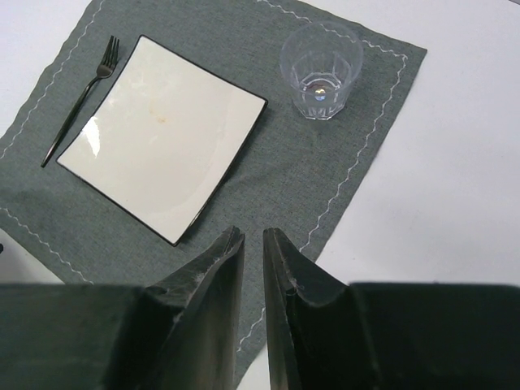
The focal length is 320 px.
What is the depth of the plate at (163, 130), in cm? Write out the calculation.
Actual size ~ 21.2 cm
Edges: (117, 203), (207, 70)
Apparent size = sqrt((207 - 117)**2 + (203 - 70)**2) = 161 px
Distance = focal length * actual size / apparent size = 320 * 21.2 / 161 = 42.1 cm
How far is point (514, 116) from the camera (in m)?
0.359
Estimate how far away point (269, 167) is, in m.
0.398
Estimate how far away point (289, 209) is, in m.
0.387
